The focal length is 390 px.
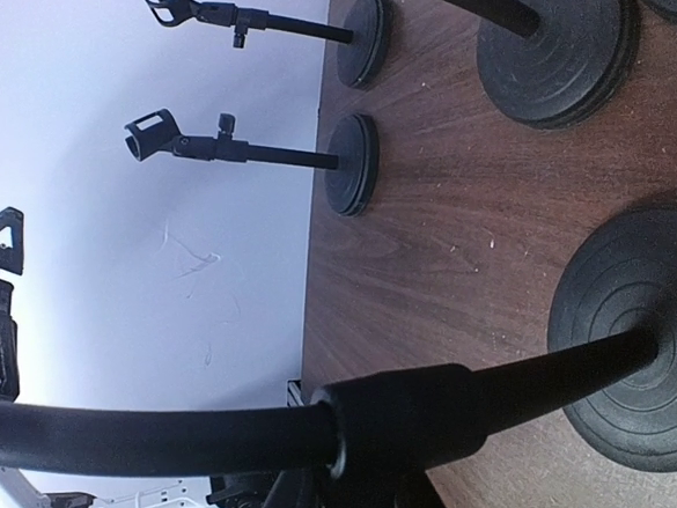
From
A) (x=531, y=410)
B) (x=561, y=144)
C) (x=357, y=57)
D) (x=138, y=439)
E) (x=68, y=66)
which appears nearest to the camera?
(x=138, y=439)

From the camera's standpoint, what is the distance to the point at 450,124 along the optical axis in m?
0.267

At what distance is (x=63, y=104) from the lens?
1.521ft

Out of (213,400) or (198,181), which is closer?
(198,181)

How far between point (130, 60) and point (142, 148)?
0.939 ft

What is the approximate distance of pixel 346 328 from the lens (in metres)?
0.432

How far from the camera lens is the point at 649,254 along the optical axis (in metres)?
0.118

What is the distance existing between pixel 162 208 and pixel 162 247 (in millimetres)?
58

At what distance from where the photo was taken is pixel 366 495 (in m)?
0.065

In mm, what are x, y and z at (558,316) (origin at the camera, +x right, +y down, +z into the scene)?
(103, 30, 163)

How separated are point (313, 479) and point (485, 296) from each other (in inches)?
7.40

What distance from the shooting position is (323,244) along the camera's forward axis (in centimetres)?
50.9

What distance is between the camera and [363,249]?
0.398 meters

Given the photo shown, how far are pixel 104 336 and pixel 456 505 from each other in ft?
1.811

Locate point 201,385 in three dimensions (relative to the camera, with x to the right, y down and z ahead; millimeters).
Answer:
(-230, 222, 609)

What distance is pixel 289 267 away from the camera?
631 mm

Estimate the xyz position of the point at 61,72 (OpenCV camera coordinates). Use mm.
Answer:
(-425, -274, 453)

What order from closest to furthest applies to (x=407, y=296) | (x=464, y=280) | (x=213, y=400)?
(x=464, y=280) < (x=407, y=296) < (x=213, y=400)

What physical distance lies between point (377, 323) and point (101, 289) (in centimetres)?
43.7

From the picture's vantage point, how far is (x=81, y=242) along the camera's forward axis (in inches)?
20.06

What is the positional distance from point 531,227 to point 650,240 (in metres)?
0.081

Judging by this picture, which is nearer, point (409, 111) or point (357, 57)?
point (409, 111)

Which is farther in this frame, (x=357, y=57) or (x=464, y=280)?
(x=357, y=57)
